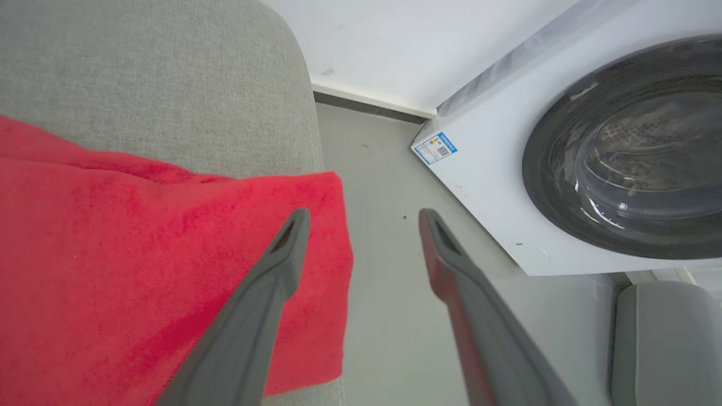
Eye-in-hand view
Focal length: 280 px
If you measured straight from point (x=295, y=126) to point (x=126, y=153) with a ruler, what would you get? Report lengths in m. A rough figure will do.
roughly 0.12 m

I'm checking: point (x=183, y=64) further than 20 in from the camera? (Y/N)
N

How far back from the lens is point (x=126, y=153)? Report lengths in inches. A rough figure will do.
roughly 6 in

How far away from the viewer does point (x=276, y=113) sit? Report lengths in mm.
roughly 233 mm

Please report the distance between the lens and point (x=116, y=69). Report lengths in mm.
roughly 171 mm

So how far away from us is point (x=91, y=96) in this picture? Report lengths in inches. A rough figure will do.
roughly 6 in

